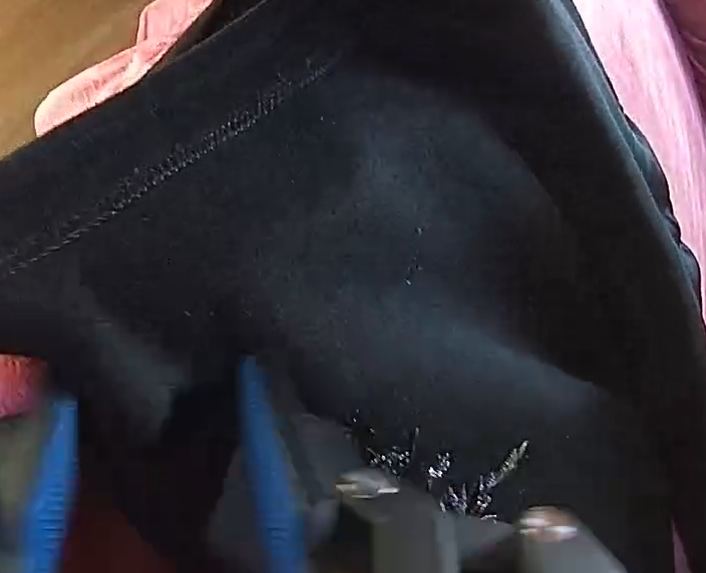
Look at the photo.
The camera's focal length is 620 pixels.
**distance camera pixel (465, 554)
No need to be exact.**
8 cm

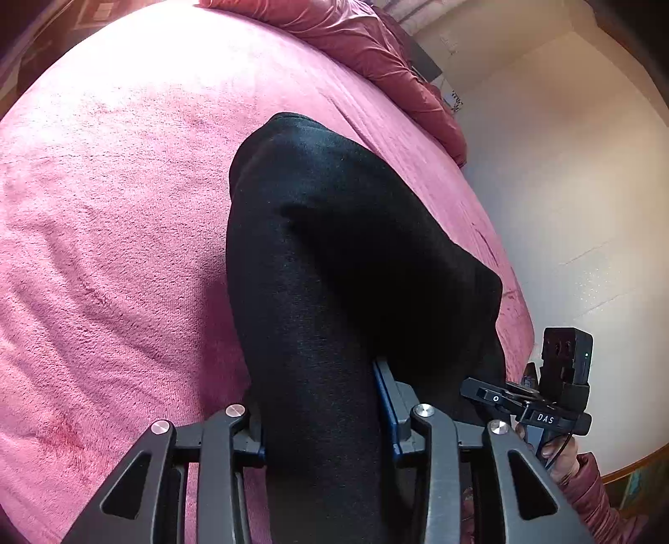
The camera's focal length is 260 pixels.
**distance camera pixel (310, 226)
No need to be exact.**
10 cm

